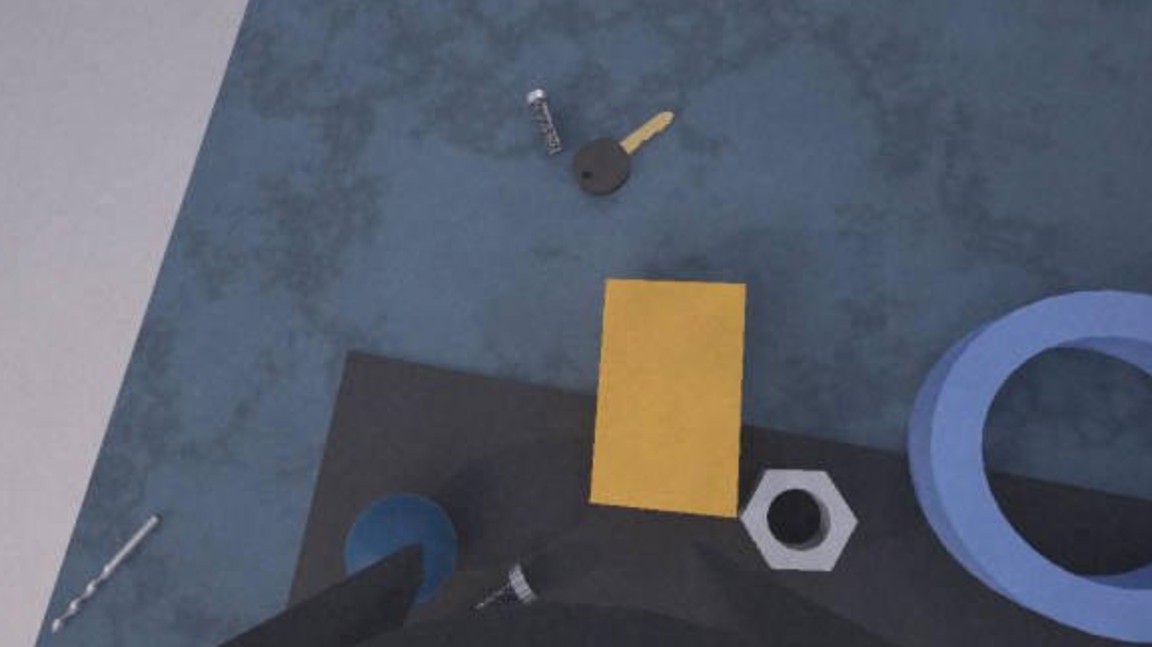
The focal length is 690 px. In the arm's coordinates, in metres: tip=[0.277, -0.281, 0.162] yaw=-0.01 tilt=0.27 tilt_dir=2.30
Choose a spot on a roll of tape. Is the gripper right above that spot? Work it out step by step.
Roll of tape: at (963, 484)
Going straight down, the gripper lands at: (609, 517)
Error right in the image ≈ 0.115 m
Error up in the image ≈ 0.013 m
Image right, in the arm's axes = (cos(yaw), sin(yaw)) = (cos(-0.01), sin(-0.01)) = (1.000, -0.010)
Image up, in the arm's axes = (-sin(yaw), cos(yaw)) = (0.010, 1.000)
Move = error right × image right + error up × image up = 0.115 × (1.000, -0.010) + 0.013 × (0.010, 1.000) = (0.115, 0.012) m
Goal = tip + move = (0.277, -0.281) + (0.115, 0.012) = (0.392, -0.269) m
Distance to move = √(0.115² + 0.012²) = 0.116 m
Lined up (within 0.02 m)? 0.116 ≥ 0.02, so no
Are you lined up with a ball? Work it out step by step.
Ball: at (404, 528)
Going straight down, the gripper lands at: (609, 517)
Error right in the image ≈ -0.066 m
Error up in the image ≈ -0.002 m
Image right, in the arm's axes = (cos(yaw), sin(yaw)) = (cos(-0.01), sin(-0.01)) = (1.000, -0.010)
Image up, in the arm's axes = (-sin(yaw), cos(yaw)) = (0.010, 1.000)
Move = error right × image right + error up × image up = -0.066 × (1.000, -0.010) + (-0.002) × (0.010, 1.000) = (-0.066, -0.001) m
Goal = tip + move = (0.277, -0.281) + (-0.066, -0.001) = (0.211, -0.282) m
Distance to move = √((-0.066)² + (-0.001)²) = 0.066 m
Lined up (within 0.02 m)? 0.066 ≥ 0.02, so no
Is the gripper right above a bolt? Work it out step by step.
Bolt: at (518, 588)
Going straight down, the gripper lands at: (609, 517)
Error right in the image ≈ -0.032 m
Error up in the image ≈ -0.024 m
Image right, in the arm's axes = (cos(yaw), sin(yaw)) = (cos(-0.01), sin(-0.01)) = (1.000, -0.010)
Image up, in the arm's axes = (-sin(yaw), cos(yaw)) = (0.010, 1.000)
Move = error right × image right + error up × image up = -0.032 × (1.000, -0.010) + (-0.024) × (0.010, 1.000) = (-0.032, -0.024) m
Goal = tip + move = (0.277, -0.281) + (-0.032, -0.024) = (0.245, -0.305) m
Distance to move = √((-0.032)² + (-0.024)²) = 0.040 m
Lined up (within 0.02 m)? 0.040 ≥ 0.02, so no
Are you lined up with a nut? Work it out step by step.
Nut: at (819, 542)
Going straight down, the gripper lands at: (609, 517)
Error right in the image ≈ 0.072 m
Error up in the image ≈ -0.006 m
Image right, in the arm's axes = (cos(yaw), sin(yaw)) = (cos(-0.01), sin(-0.01)) = (1.000, -0.010)
Image up, in the arm's axes = (-sin(yaw), cos(yaw)) = (0.010, 1.000)
Move = error right × image right + error up × image up = 0.072 × (1.000, -0.010) + (-0.006) × (0.010, 1.000) = (0.072, -0.007) m
Goal = tip + move = (0.277, -0.281) + (0.072, -0.007) = (0.349, -0.288) m
Distance to move = √(0.072² + (-0.007)²) = 0.072 m
Lined up (within 0.02 m)? 0.072 ≥ 0.02, so no
